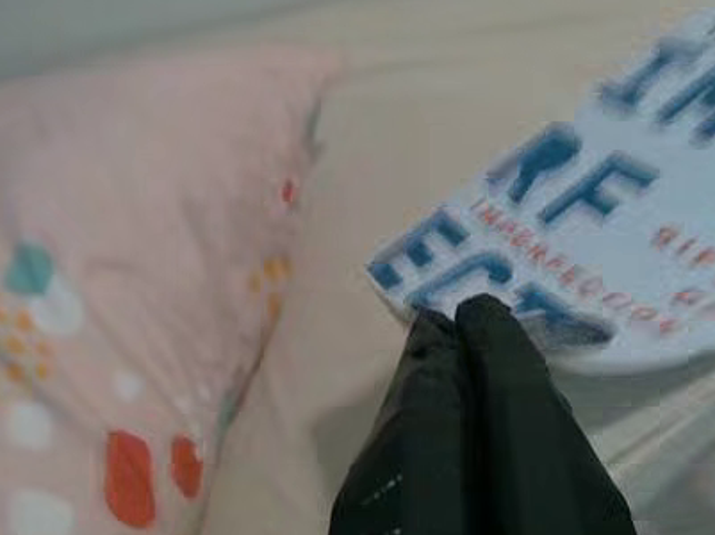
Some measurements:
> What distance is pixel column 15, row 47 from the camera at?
0.867 m
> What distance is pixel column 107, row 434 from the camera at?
0.284 m
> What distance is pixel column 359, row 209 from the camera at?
0.530 m
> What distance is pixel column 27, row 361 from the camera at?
0.289 m
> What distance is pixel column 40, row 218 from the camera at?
0.338 m
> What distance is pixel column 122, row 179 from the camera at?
0.374 m
